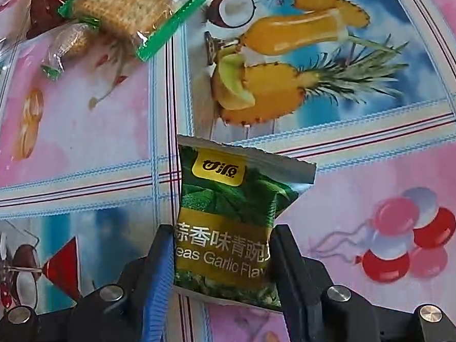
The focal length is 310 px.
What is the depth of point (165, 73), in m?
0.17
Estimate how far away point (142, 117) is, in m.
0.17
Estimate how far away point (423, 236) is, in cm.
10.9
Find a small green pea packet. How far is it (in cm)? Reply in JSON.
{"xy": [235, 192], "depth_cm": 10.6}
